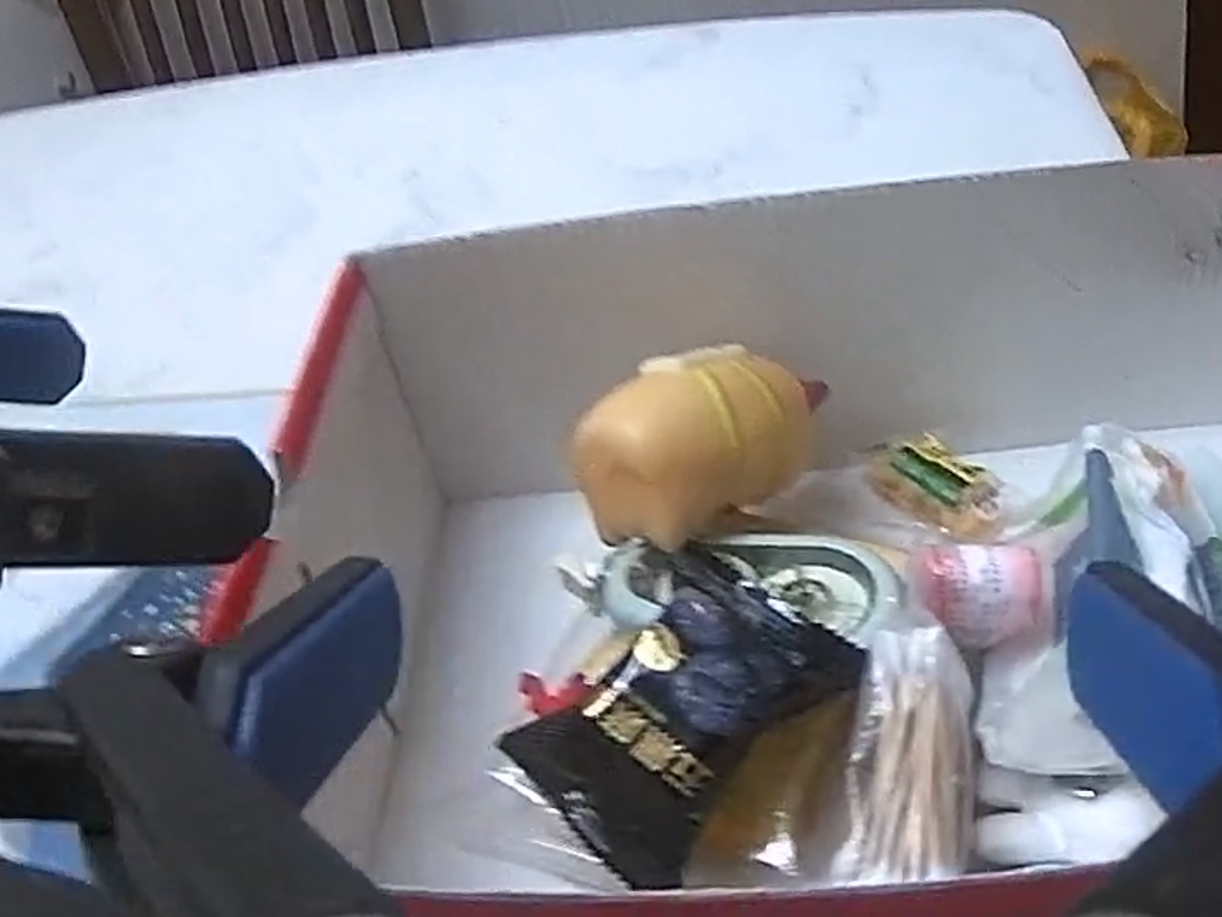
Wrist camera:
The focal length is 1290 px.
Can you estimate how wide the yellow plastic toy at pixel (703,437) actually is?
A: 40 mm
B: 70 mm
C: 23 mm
B
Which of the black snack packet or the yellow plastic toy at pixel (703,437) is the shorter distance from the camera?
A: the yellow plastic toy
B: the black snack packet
B
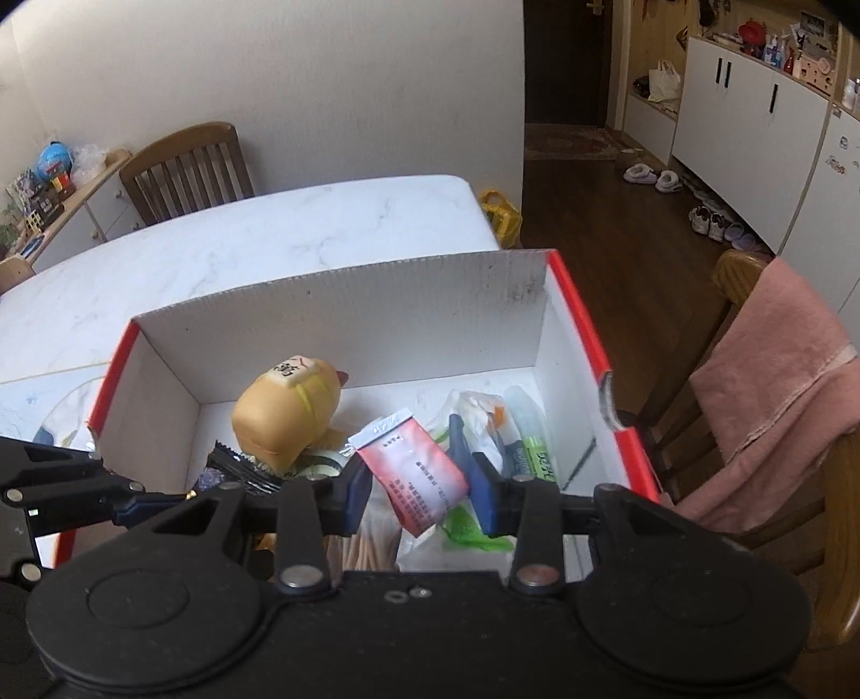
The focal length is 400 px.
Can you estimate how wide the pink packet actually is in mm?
24 mm
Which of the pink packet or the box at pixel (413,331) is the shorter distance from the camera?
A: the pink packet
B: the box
A
